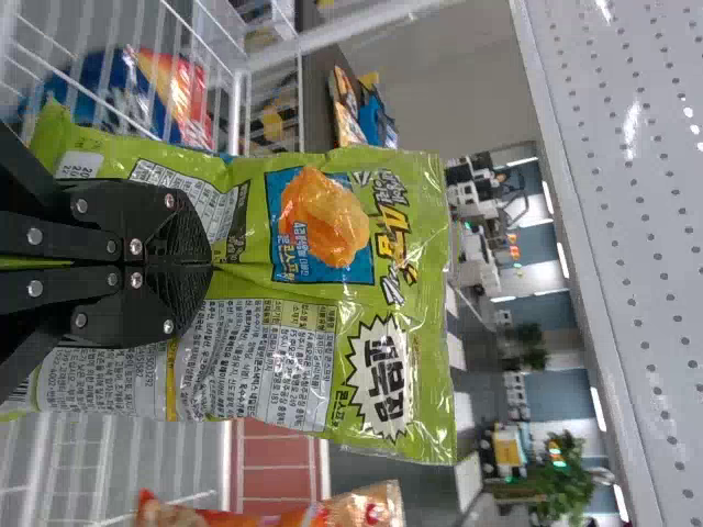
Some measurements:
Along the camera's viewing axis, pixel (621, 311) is 0.318 m out.
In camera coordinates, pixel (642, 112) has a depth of 0.352 m.
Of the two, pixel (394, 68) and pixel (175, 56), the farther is pixel (394, 68).
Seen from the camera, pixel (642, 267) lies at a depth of 0.320 m.
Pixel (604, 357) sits 0.312 m from the camera.
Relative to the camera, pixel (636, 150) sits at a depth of 0.345 m.
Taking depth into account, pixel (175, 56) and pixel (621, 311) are 0.520 m apart.
